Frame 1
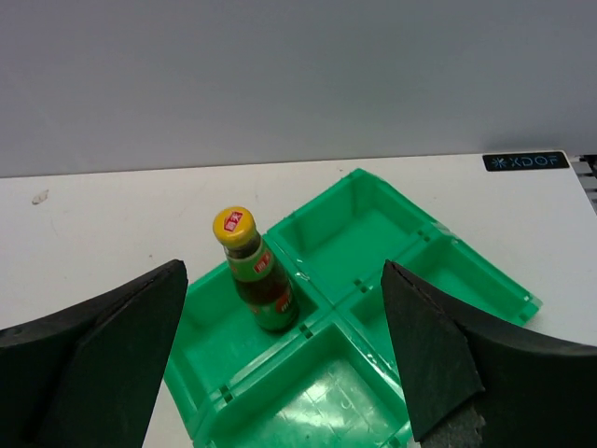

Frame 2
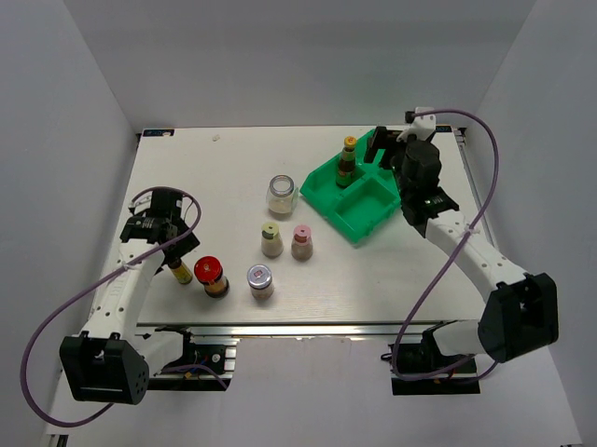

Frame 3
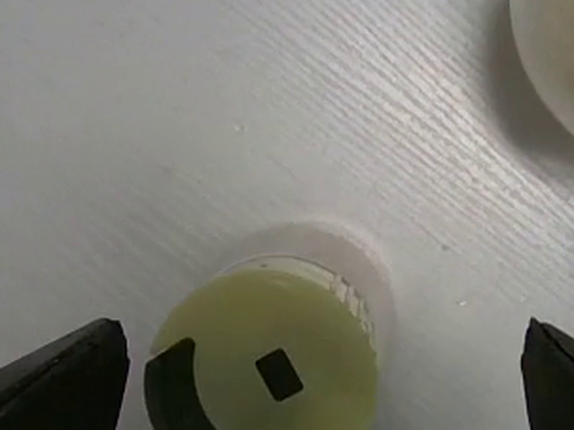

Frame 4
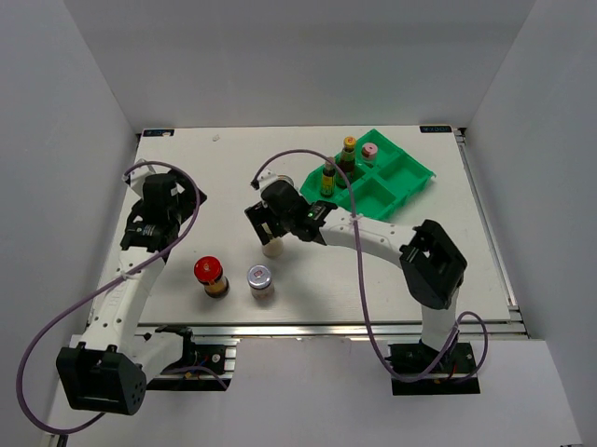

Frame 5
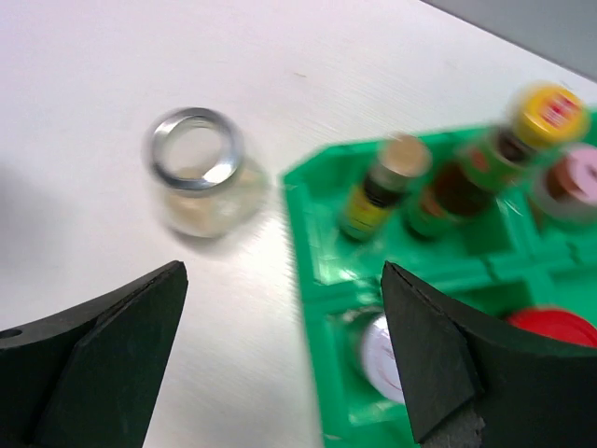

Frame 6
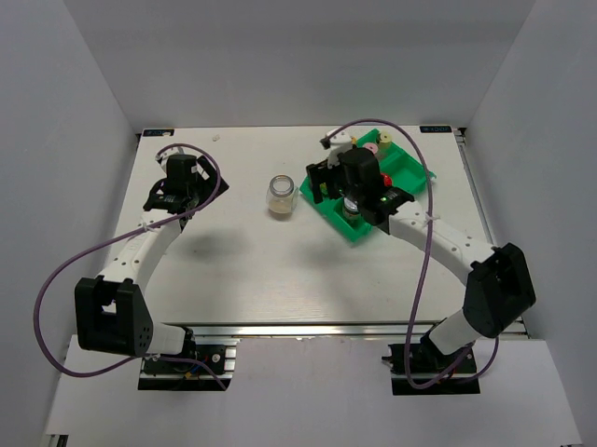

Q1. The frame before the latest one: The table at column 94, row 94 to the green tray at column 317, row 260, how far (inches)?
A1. approximately 12.0 inches

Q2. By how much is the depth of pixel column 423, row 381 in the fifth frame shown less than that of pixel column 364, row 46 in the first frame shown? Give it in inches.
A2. 12.8 inches

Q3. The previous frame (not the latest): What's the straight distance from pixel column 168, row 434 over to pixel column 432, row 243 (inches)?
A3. approximately 11.7 inches

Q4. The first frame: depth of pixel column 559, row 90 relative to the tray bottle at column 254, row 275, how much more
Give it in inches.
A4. approximately 5.3 inches

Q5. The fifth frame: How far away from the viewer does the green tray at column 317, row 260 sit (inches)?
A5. approximately 12.2 inches

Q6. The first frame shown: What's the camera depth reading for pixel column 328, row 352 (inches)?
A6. approximately 15.2 inches

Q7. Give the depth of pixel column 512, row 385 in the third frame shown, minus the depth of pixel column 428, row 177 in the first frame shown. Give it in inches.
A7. -11.3 inches

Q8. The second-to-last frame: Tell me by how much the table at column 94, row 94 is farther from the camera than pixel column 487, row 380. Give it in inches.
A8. approximately 12.8 inches

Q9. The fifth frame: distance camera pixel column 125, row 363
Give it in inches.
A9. approximately 3.9 inches

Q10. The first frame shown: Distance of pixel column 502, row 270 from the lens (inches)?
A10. approximately 17.2 inches

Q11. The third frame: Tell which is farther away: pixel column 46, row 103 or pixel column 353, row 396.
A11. pixel column 46, row 103

